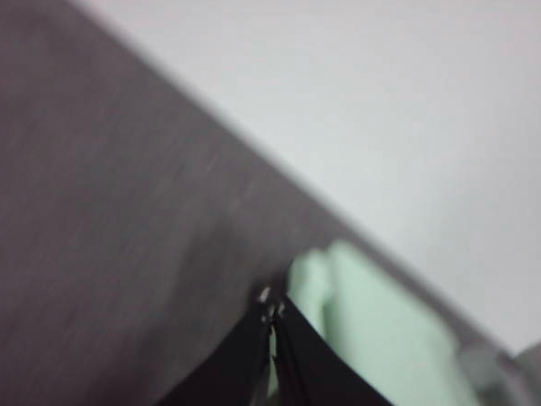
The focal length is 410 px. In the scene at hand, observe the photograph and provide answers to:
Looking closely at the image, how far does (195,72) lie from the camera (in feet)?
2.235

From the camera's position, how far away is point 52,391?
0.670ft

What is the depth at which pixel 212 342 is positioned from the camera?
30.6 centimetres

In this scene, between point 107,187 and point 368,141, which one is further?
point 368,141

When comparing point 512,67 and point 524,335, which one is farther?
point 524,335

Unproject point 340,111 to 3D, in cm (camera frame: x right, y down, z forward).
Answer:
(11.8, -15.5, 70.0)

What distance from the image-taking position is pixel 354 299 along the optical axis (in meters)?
0.313

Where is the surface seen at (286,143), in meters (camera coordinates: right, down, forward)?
(0.028, -0.105, 0.731)

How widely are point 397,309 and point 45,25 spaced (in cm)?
49.4

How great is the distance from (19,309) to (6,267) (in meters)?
0.029

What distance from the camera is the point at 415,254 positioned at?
825mm

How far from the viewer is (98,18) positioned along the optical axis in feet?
2.068

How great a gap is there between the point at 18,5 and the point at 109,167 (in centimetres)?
25.9

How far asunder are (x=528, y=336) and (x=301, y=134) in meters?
0.690

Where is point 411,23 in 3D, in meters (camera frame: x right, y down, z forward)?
(0.214, -0.274, 0.637)

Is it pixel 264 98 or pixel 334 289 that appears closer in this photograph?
pixel 334 289

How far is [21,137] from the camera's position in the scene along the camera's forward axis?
32.0 cm

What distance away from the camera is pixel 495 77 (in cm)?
66.6

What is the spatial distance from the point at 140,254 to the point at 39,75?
0.217 meters

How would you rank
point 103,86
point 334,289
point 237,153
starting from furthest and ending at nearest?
point 237,153
point 103,86
point 334,289

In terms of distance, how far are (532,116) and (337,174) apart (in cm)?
33.2

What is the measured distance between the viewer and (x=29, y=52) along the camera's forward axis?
41.7 centimetres

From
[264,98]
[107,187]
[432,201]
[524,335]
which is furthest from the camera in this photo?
[524,335]
